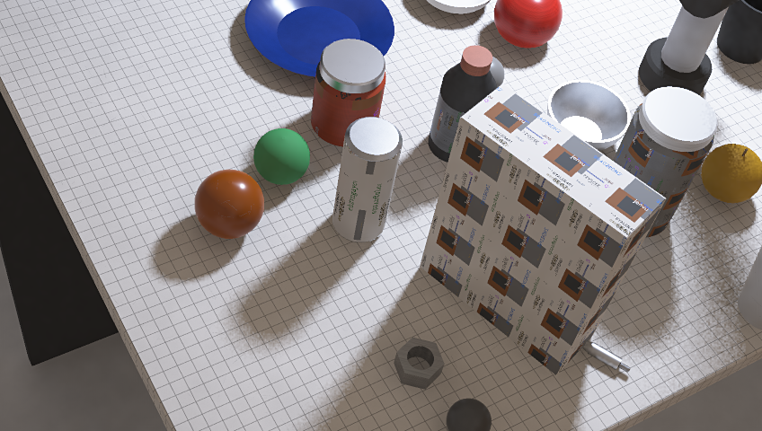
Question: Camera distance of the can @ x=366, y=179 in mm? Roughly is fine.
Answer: 1011

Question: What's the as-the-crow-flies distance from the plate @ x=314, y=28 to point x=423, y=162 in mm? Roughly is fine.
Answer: 221

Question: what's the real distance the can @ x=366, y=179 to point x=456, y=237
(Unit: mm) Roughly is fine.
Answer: 98

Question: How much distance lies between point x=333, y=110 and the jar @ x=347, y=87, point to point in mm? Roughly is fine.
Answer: 37

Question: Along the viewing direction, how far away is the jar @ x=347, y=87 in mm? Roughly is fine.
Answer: 1093

